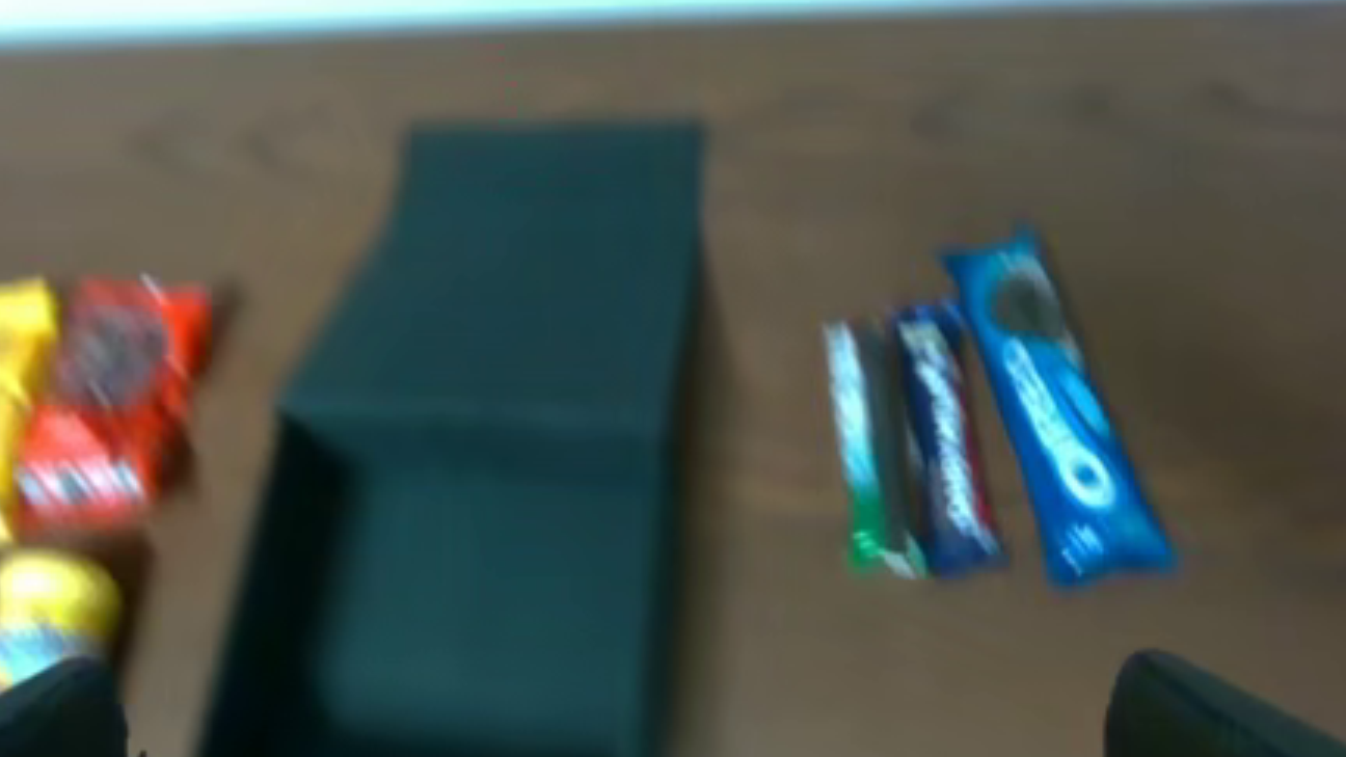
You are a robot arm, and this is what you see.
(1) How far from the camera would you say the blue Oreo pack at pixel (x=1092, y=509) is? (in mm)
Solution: 467 mm
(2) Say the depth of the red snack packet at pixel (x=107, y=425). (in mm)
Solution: 575 mm
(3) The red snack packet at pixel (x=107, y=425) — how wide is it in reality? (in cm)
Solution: 8 cm
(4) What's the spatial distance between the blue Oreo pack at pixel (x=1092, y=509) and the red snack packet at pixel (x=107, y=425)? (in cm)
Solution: 52 cm
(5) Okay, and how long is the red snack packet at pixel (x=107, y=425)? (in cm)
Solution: 15 cm
